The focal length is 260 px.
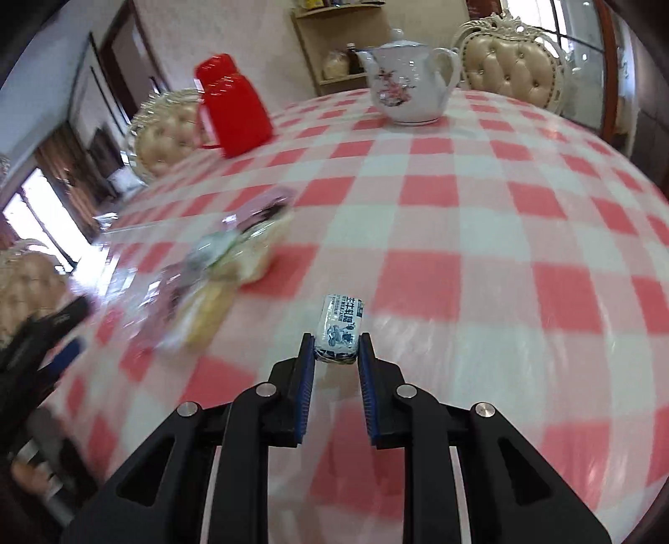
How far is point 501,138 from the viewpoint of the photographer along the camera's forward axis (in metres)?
0.27

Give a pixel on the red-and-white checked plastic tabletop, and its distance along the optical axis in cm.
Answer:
[481, 234], 17.4 cm

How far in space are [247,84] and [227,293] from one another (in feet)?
1.53

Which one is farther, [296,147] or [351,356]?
[296,147]

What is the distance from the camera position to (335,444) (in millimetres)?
111

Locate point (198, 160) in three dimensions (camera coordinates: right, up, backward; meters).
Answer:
(-0.382, 0.329, -0.592)

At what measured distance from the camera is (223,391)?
145 millimetres

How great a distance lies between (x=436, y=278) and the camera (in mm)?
161

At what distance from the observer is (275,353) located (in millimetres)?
155

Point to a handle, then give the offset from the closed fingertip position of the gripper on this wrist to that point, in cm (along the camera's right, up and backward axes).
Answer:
(199,119), offset (-28.5, 36.6, -27.6)

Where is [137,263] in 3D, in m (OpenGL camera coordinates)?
(-0.295, 0.021, -0.300)

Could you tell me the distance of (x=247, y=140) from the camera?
0.45 m

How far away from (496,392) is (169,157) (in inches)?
53.21

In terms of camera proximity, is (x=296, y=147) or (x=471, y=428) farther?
(x=296, y=147)

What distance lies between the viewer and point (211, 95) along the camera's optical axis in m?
0.37

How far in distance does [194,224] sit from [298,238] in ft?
0.62

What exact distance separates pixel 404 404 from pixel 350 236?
15.8cm

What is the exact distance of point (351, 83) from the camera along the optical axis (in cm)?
91.9
